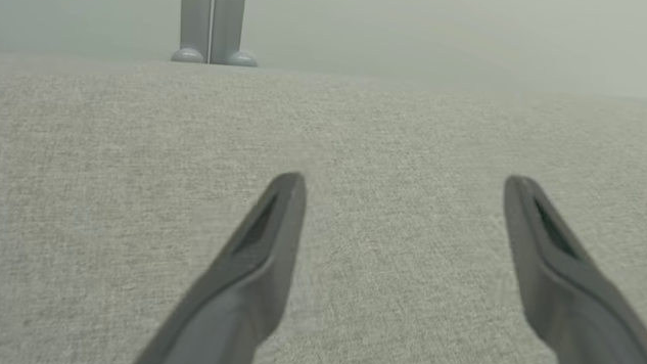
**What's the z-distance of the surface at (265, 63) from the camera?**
68.6 cm

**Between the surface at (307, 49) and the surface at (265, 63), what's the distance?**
6.0 cm

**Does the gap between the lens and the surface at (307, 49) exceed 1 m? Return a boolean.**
false

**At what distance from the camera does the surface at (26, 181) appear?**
22.2 cm

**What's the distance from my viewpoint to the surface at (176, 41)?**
64.6 cm

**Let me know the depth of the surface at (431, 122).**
33.7 cm

